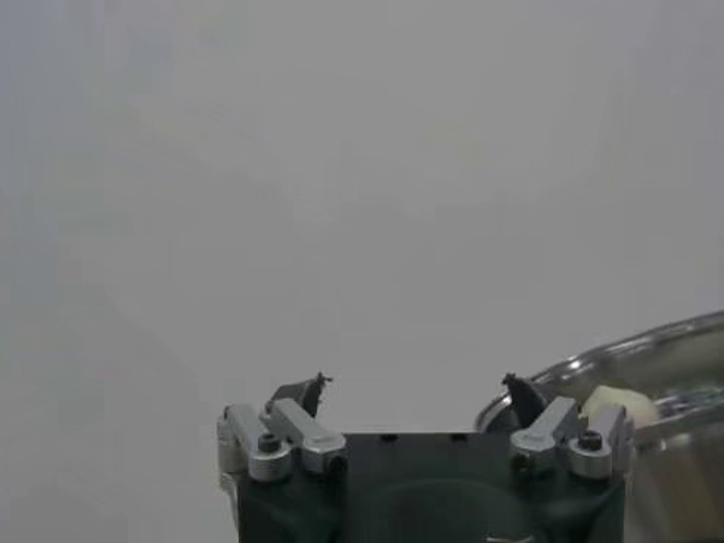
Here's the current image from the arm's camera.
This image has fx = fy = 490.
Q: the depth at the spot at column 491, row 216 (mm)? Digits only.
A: 770
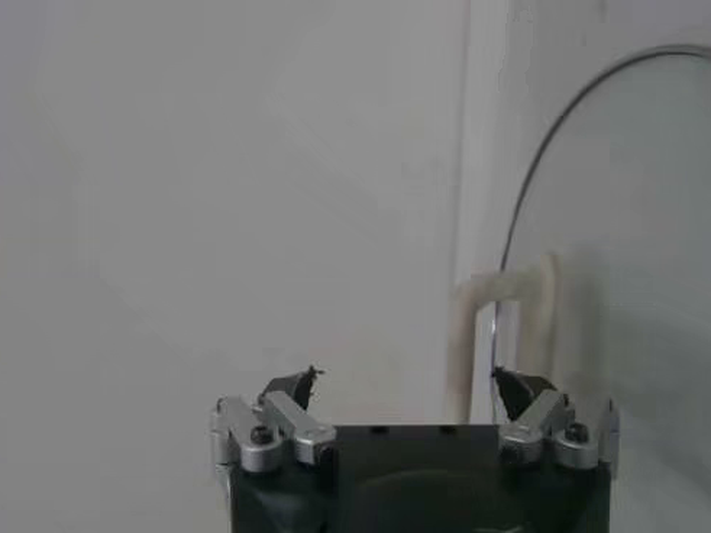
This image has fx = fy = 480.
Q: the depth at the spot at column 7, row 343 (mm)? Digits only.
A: 543
